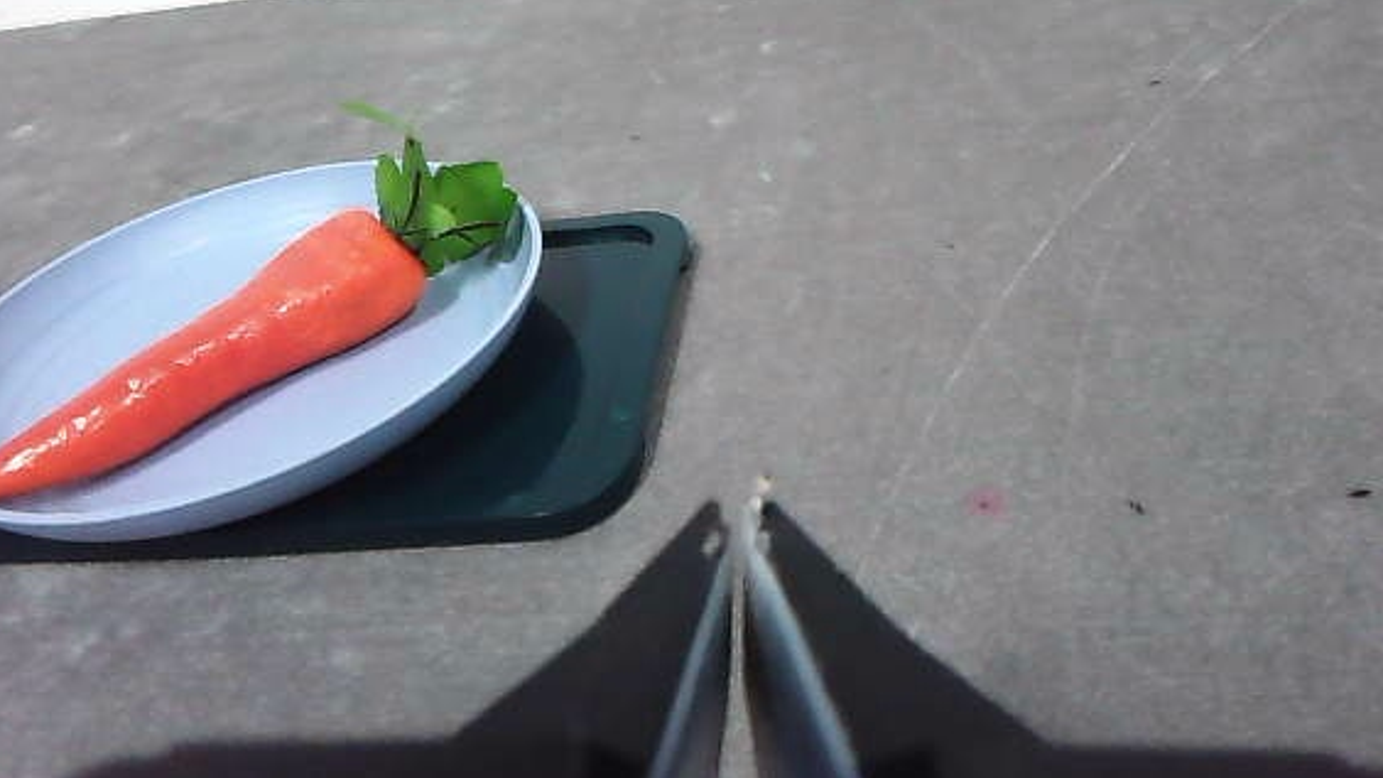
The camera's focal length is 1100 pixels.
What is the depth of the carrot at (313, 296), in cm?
33.2
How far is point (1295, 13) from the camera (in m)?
0.49
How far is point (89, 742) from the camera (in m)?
0.26
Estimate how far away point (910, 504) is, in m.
0.29
